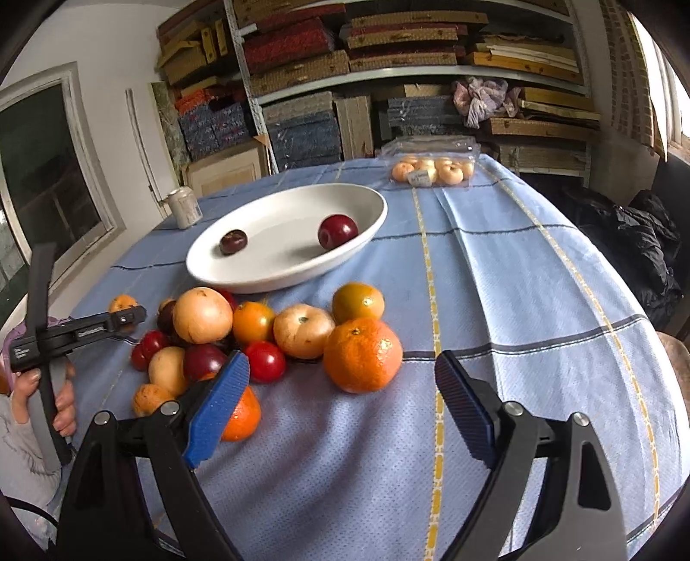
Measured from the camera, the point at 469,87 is 924 millimeters away.
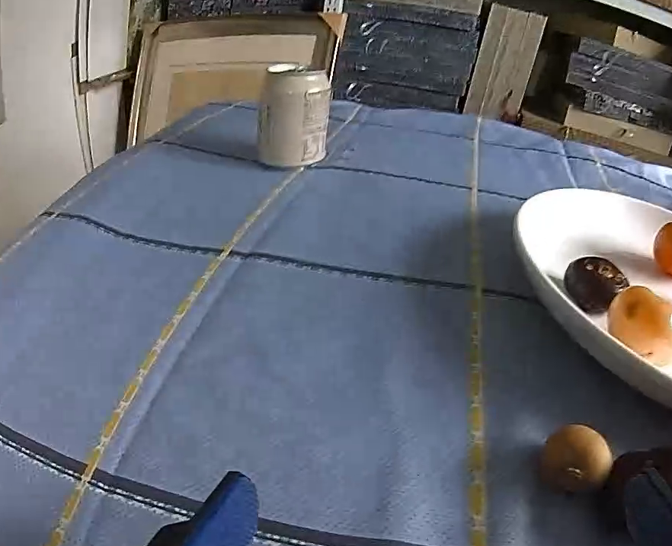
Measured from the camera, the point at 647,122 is 1113 millimeters away.
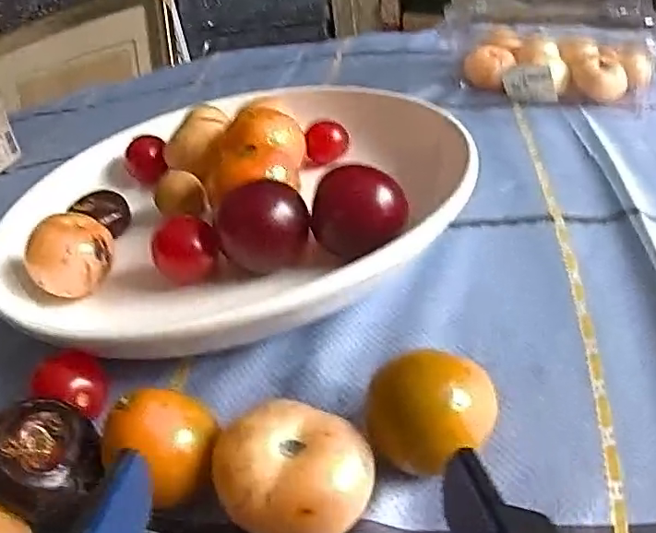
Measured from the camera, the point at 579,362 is 189 millimeters away.
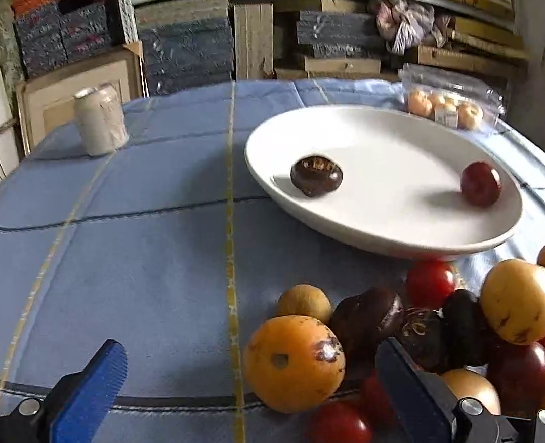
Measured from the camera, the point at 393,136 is 345 millimeters away.
